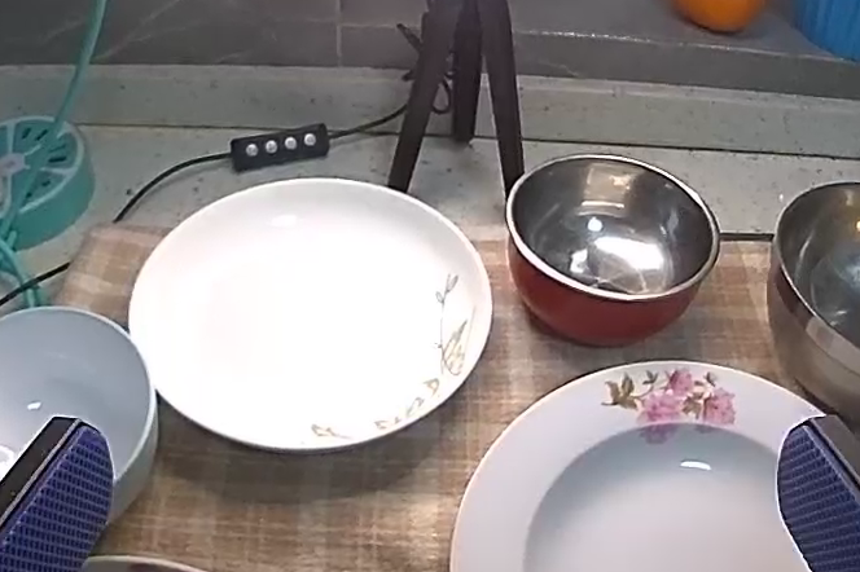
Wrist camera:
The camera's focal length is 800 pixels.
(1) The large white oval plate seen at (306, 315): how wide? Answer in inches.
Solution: ~7 inches
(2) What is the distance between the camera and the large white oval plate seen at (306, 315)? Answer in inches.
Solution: ~16 inches
